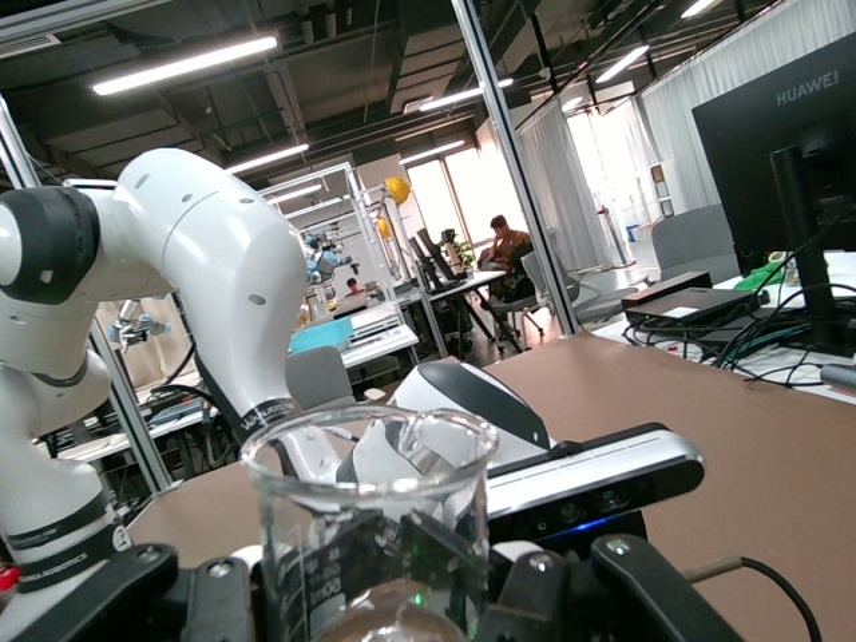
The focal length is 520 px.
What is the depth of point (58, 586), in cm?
63.5
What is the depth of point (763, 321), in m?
0.86
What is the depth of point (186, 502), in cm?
117.4
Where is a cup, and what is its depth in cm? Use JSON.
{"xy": [372, 498], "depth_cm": 9.3}
